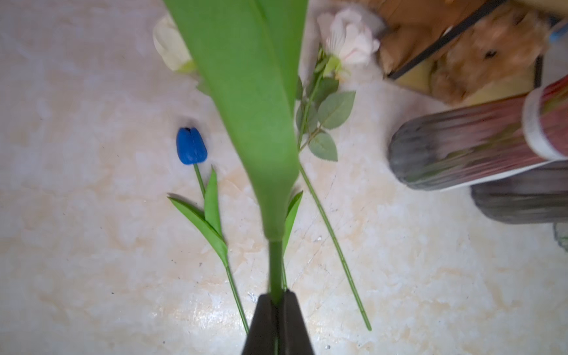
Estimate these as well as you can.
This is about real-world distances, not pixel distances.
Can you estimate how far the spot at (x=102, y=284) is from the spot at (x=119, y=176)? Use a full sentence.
A straight line from the spot at (x=119, y=176) to the spot at (x=102, y=284) would be 12.7 cm long.
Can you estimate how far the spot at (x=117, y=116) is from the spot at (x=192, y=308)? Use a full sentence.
A straight line from the spot at (x=192, y=308) to the spot at (x=117, y=116) would be 25.5 cm long.
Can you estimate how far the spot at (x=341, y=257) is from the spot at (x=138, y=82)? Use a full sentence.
A straight line from the spot at (x=138, y=82) to the spot at (x=341, y=257) would be 36.4 cm long.
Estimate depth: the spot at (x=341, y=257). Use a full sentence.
The distance from the camera to the spot at (x=341, y=257) is 32.7 cm.
